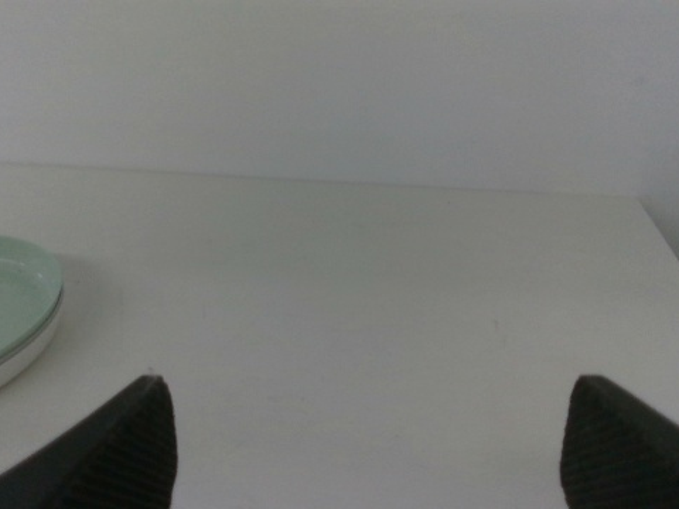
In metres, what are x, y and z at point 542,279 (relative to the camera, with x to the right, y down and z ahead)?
(0.157, 0.019, 0.495)

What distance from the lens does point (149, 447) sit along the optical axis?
0.102m

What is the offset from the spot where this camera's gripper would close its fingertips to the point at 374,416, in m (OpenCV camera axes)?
(0.013, 0.060, 0.242)

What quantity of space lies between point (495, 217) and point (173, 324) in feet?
1.031

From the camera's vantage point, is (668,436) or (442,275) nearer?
(668,436)

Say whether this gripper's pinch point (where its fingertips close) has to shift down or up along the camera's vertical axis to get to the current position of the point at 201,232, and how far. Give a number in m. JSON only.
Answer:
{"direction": "up", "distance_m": 0.050}

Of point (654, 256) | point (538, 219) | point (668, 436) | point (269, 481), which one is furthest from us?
point (538, 219)

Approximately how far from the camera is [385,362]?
0.401m

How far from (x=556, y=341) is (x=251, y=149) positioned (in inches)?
14.05

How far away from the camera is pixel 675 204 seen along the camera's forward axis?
630 mm

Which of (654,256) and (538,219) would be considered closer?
(654,256)

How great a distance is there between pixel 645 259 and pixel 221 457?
38.9 cm

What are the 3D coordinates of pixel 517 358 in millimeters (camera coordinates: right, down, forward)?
(114, 66, 411)

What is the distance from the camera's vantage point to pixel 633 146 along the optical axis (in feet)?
1.989

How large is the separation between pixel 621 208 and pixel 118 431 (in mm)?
610

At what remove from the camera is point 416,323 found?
43.9 centimetres

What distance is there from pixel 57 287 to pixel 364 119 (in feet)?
1.071

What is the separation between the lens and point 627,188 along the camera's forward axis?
62.7 cm

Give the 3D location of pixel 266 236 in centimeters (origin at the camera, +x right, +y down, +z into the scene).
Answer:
(-6.1, -1.5, 53.6)

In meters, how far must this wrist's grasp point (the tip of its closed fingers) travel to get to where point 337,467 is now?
0.224

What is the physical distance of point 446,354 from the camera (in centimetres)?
41.2

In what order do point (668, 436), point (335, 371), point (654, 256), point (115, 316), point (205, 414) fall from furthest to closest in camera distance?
1. point (654, 256)
2. point (115, 316)
3. point (335, 371)
4. point (205, 414)
5. point (668, 436)

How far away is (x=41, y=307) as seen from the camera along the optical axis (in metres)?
0.424

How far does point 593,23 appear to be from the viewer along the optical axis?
1.826 ft

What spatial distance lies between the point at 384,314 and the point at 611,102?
31.6 centimetres

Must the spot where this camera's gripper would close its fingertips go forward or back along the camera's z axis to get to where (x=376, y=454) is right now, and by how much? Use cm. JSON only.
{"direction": "forward", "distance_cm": 21.9}
